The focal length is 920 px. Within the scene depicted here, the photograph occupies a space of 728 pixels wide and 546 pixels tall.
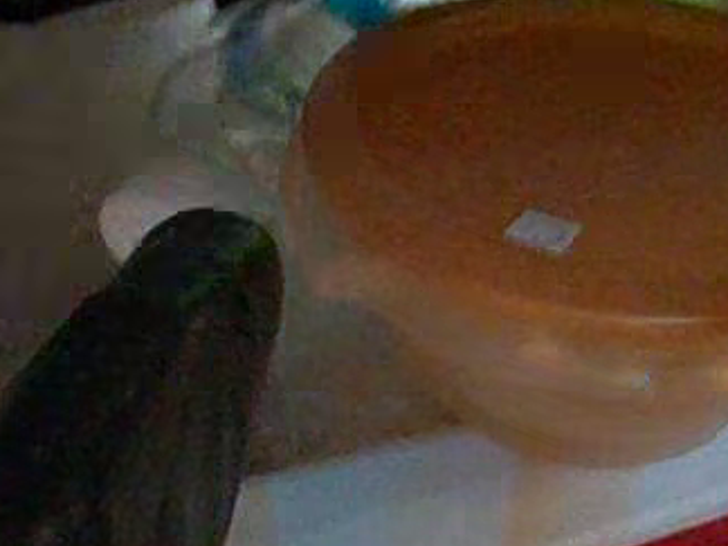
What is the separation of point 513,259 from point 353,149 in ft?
0.138

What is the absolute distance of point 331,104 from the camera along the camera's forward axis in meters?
0.185

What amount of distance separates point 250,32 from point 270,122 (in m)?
0.032

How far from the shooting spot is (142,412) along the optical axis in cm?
7.0

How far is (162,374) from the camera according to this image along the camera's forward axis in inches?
2.88

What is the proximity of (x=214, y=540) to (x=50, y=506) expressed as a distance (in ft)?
0.080

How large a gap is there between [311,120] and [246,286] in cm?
9.4

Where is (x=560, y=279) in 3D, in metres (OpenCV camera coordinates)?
(0.031, 0.001, 0.143)

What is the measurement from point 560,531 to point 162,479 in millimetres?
174

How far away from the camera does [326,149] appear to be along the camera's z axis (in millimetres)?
173

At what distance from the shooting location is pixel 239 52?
0.842 ft

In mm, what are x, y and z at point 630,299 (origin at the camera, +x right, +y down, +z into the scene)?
(41, 4, 139)

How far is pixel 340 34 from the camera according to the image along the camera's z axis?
0.826 ft

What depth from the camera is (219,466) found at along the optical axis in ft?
0.278

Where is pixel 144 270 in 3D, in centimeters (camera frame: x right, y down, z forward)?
(-1.9, 0.0, 8.7)

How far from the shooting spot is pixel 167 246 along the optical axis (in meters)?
0.093

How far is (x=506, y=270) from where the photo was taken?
0.145 meters
